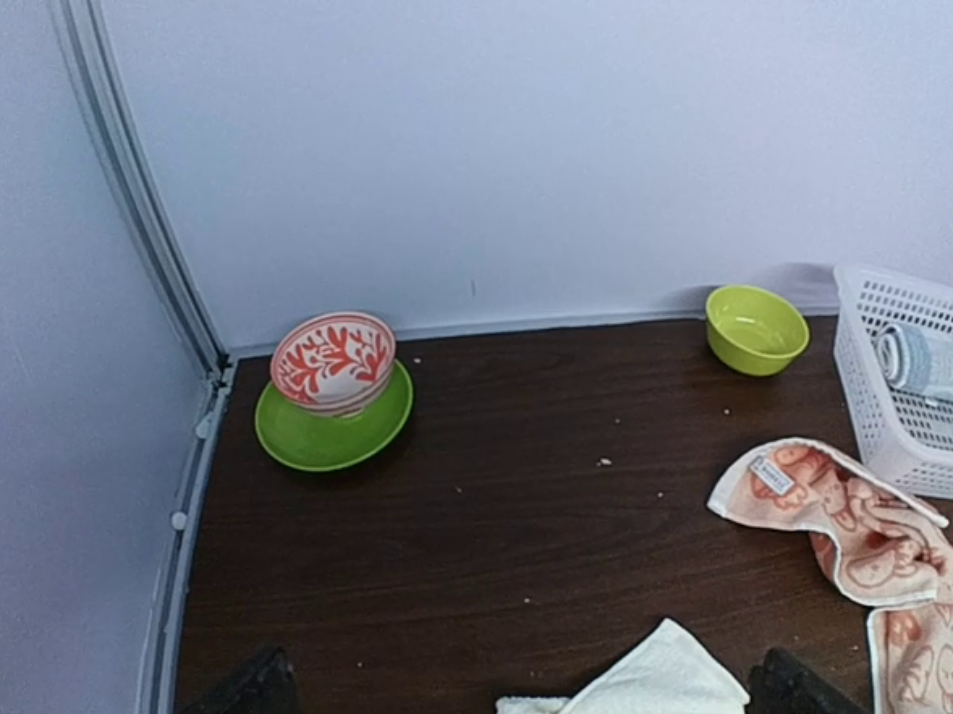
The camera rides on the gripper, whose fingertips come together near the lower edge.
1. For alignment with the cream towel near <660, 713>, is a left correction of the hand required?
no
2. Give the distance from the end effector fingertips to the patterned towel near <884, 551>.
~39.4 cm
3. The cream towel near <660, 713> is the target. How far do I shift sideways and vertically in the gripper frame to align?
9.1 cm right; 22.7 cm down
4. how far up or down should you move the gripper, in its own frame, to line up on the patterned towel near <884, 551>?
16.5 cm down
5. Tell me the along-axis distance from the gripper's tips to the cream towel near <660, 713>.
~13.9 cm
